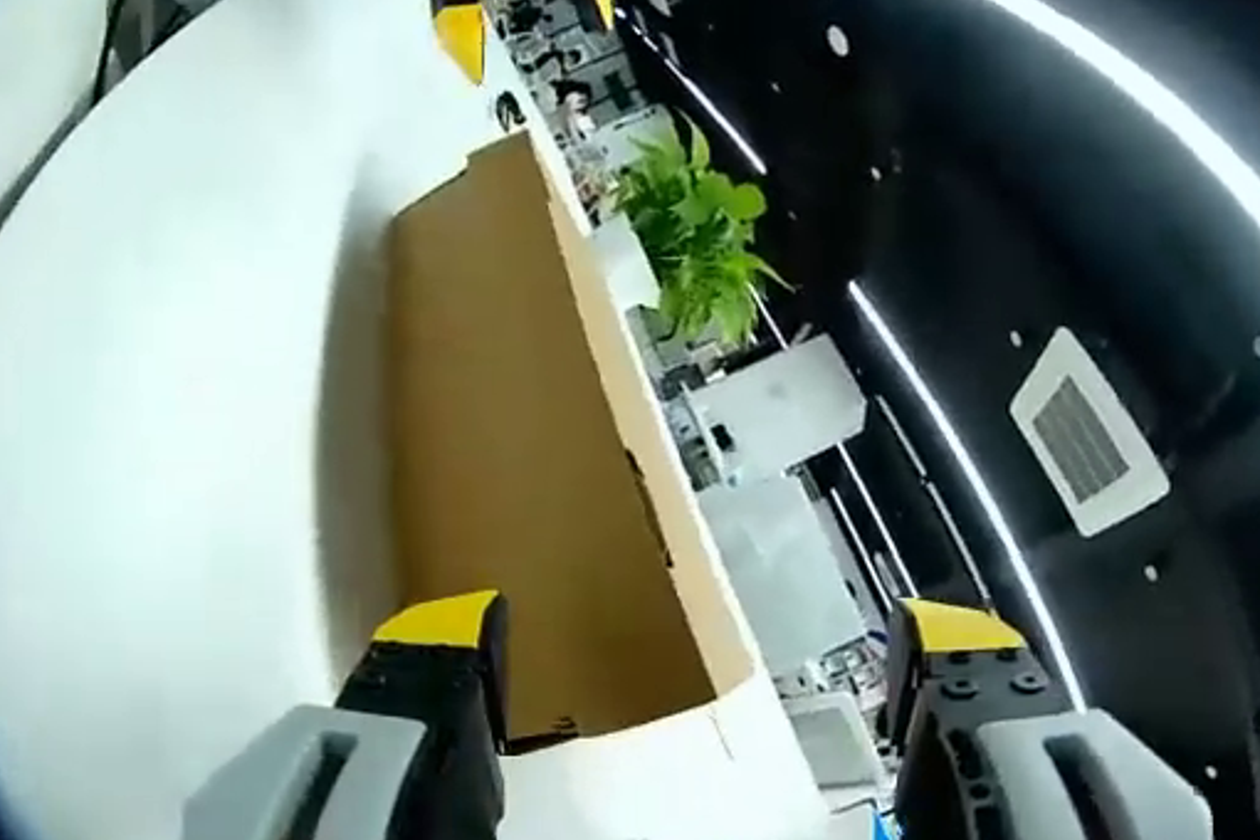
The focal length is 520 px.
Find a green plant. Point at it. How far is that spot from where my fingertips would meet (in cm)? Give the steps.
Where the fingertips would meet: at (724, 582), depth: about 12.8 cm
Green plant: at (693, 218), depth: about 75.2 cm
Ahead = object depth - fingertip depth = 75.2 - 12.8 = 62.4 cm
Right of the fingertips: about 0.6 cm
Down from the fingertips: about -28.1 cm
Distance = sqrt(ahead^2 + right^2 + down^2) = sqrt(62.4^2 + 0.6^2 + (-28.1)^2) = 68.4 cm
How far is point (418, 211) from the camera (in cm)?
26.9
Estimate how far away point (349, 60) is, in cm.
26.6
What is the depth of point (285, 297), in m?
0.156
